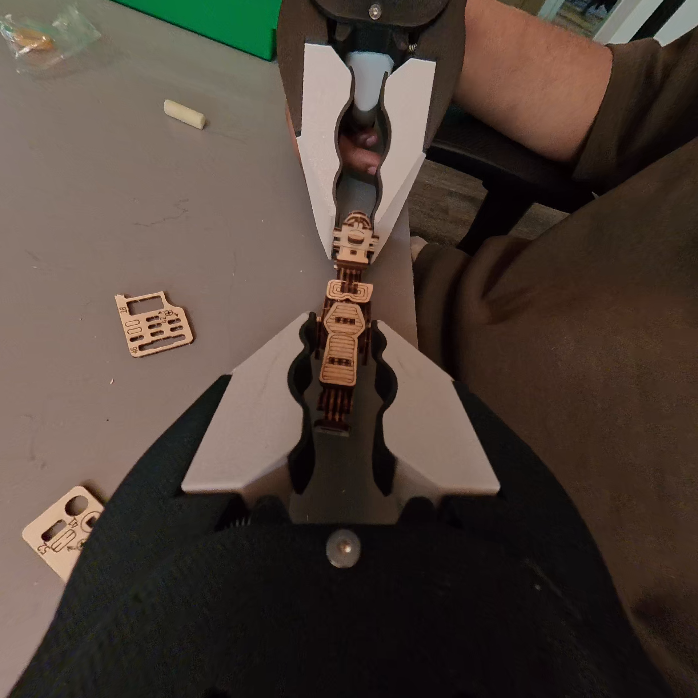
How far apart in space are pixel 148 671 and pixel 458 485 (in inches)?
2.27

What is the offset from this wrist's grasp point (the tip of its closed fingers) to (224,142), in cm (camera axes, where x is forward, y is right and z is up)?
(6.8, -9.4, 14.1)

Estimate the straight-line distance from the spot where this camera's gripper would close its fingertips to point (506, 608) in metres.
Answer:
0.123

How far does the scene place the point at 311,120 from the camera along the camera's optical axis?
0.500ft

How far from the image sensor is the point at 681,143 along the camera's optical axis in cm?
23.0

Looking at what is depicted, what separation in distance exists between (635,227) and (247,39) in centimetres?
34.5

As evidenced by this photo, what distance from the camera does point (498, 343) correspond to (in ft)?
0.636

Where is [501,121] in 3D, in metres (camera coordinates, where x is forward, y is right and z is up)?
(0.269, 0.140, 0.209)

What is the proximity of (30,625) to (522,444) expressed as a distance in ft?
0.571

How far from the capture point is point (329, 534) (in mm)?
52

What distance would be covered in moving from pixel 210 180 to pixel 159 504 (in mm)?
213

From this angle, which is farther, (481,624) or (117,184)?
(117,184)

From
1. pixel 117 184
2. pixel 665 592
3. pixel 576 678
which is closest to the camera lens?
pixel 576 678

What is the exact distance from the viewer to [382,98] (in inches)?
5.97

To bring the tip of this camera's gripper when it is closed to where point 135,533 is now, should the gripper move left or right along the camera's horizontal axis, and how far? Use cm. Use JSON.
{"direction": "left", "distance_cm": 4.1}

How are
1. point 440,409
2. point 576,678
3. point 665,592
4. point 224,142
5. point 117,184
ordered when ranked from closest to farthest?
point 576,678 → point 440,409 → point 665,592 → point 117,184 → point 224,142

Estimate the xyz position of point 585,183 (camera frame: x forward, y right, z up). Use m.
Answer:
(0.289, 0.233, 0.164)

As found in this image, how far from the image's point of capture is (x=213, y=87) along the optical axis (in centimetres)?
24.1

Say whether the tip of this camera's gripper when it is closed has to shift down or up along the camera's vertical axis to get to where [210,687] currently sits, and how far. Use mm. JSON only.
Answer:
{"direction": "down", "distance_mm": 57}

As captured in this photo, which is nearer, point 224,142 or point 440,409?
point 440,409

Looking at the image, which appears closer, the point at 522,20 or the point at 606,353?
the point at 606,353

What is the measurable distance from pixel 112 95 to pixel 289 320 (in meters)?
0.211

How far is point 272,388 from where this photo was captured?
0.090 m

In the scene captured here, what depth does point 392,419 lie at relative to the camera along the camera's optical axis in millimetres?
80

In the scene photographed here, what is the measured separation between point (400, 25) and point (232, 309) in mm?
165

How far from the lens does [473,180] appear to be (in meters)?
1.621

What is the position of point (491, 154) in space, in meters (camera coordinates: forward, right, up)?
(0.275, 0.134, 0.183)
